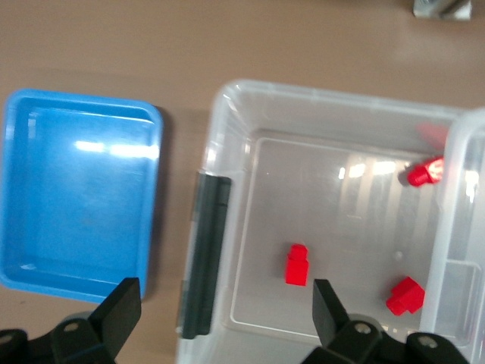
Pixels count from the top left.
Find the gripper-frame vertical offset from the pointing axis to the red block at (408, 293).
12.1 cm down.
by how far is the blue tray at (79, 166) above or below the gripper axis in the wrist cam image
6.5 cm up.
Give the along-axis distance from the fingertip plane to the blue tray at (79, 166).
33.7 cm.
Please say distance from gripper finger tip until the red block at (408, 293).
38.0 cm.
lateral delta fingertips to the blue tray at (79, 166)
27.0 cm left.
